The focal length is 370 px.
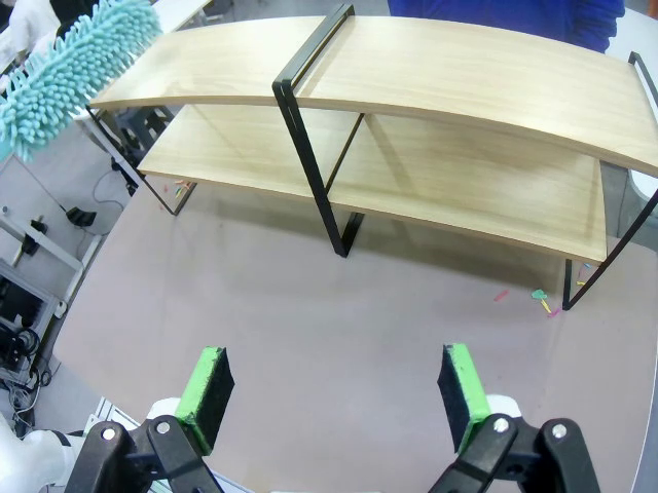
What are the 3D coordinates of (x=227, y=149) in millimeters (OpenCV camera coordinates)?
(-177, -185, 616)

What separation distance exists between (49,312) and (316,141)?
7.008ft

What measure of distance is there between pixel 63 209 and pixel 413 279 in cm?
280.9

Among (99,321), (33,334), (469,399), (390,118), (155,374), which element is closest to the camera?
(469,399)

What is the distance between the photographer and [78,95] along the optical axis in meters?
0.37

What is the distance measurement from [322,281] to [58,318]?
6.879ft

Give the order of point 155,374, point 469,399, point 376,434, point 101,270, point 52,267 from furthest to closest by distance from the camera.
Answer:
point 52,267 → point 101,270 → point 155,374 → point 376,434 → point 469,399

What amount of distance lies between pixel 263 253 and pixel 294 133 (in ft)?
1.09

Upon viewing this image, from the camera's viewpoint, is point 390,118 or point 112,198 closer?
point 390,118

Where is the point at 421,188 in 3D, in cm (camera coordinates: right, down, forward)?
(12.6, -9.1, 49.1)

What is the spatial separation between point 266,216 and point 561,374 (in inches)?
23.86

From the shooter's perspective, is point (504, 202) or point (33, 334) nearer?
point (504, 202)

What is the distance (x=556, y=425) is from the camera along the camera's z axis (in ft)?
0.27

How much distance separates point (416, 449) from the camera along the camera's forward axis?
475 millimetres

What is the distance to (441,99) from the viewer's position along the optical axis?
31.5 cm

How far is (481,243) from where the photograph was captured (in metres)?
0.60

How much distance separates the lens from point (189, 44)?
0.50 metres

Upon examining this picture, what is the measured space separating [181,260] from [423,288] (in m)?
0.48

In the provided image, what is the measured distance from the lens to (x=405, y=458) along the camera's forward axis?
0.47 m

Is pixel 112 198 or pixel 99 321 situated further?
pixel 112 198

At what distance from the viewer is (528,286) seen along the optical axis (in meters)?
0.55

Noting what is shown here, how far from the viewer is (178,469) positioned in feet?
0.26

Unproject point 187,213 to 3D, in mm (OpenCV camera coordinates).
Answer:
(-314, -93, 782)
